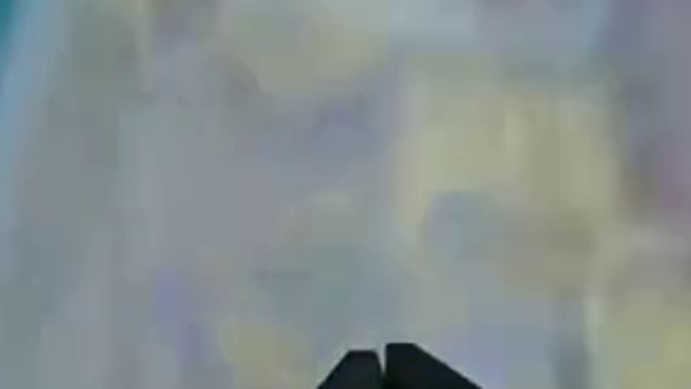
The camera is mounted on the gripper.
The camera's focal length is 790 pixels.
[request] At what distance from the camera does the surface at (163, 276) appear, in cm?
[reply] 21.3 cm.
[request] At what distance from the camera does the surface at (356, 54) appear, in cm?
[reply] 25.2 cm.
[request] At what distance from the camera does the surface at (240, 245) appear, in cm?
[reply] 22.1 cm.
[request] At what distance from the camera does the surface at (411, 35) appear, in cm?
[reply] 25.9 cm.
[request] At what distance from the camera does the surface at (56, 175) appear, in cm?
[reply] 21.8 cm.
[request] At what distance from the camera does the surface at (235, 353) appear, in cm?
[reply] 20.9 cm.
